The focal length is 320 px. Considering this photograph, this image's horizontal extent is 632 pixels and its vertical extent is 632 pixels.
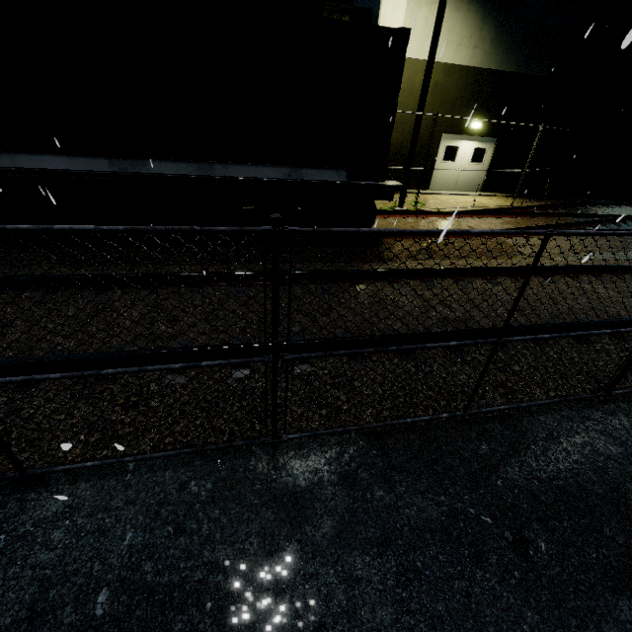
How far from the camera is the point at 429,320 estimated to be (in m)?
5.04

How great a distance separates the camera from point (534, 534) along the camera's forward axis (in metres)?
2.61

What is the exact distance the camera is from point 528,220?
448 inches

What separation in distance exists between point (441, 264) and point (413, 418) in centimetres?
491

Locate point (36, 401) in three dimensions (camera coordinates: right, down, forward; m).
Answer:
(-2.80, 0.85, 3.16)

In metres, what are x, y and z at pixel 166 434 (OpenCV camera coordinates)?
(-1.44, 1.14, 3.04)

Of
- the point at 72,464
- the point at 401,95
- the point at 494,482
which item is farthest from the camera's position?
the point at 401,95

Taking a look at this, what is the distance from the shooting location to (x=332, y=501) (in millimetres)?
2701

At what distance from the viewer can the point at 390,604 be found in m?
2.21

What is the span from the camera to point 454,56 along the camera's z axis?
13070 mm

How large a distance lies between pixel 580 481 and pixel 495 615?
1576 mm

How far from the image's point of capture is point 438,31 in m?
9.35

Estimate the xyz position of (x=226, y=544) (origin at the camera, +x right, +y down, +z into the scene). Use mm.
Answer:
(-672, 1718, 2375)

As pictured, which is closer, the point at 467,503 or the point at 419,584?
the point at 419,584

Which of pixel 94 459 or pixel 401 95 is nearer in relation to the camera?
pixel 94 459

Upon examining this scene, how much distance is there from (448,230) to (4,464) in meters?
4.08

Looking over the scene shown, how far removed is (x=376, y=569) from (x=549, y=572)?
4.53 ft

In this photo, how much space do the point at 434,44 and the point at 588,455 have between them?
1147cm

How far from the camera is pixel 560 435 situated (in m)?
3.47

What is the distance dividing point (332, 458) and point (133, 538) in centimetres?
169

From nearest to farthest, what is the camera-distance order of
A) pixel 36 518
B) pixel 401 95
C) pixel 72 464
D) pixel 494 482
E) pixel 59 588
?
pixel 59 588
pixel 36 518
pixel 72 464
pixel 494 482
pixel 401 95

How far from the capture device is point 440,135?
14.6m
